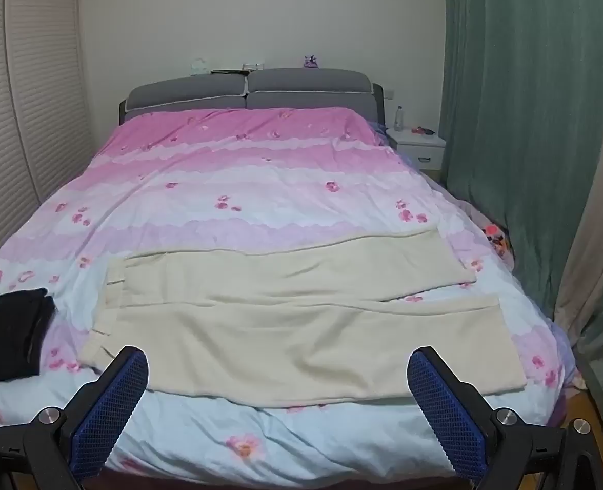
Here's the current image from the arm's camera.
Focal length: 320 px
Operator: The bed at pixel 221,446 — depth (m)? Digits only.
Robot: 0.409
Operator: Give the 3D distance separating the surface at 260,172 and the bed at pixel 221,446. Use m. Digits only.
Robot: 0.933
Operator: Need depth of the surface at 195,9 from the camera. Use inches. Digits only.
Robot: 68.4
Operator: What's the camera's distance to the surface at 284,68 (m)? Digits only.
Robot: 1.973
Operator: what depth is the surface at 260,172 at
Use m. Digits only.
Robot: 1.139
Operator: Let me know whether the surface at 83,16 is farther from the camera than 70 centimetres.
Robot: Yes
